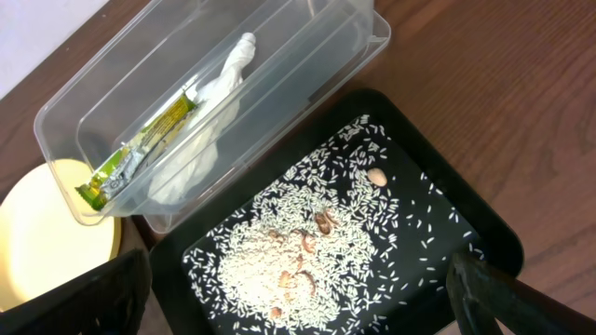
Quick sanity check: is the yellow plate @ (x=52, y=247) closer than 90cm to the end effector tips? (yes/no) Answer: Yes.
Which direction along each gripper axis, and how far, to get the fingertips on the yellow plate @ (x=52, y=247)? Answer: 29.1cm to the left; 16.6cm down; 21.0cm forward.
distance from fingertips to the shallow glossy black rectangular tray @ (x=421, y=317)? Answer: 20.2cm.
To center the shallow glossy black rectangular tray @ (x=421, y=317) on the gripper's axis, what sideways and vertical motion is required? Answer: 10.2cm to the right; 14.3cm down.
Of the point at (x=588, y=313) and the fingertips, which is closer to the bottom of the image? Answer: The point at (x=588, y=313).
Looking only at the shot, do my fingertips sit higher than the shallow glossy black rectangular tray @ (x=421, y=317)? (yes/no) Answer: Yes.
